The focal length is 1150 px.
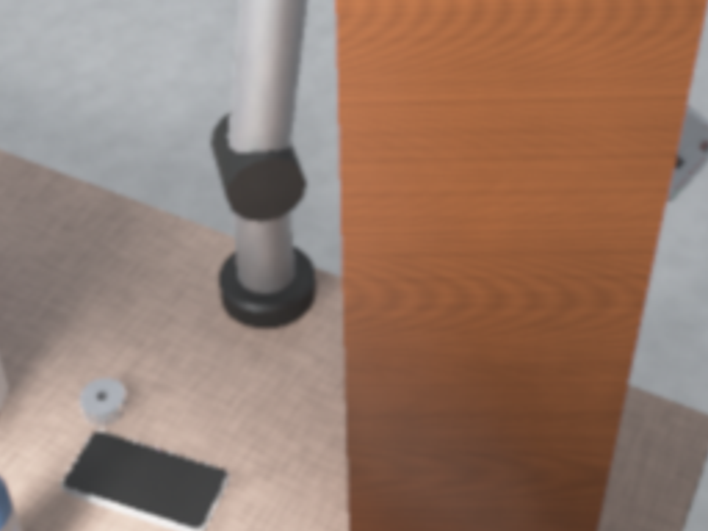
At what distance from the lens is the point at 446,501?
2.594 feet

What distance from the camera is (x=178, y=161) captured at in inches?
91.18

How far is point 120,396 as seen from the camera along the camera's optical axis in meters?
1.101

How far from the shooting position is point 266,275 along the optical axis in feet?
3.779

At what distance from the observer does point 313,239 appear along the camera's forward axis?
2156 millimetres

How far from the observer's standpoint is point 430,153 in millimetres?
577

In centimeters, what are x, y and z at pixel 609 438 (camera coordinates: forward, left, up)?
(74.4, -15.7, -10.4)

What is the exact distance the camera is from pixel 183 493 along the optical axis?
1.040 m

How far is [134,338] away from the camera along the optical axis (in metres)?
1.175

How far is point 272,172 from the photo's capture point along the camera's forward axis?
41.12 inches
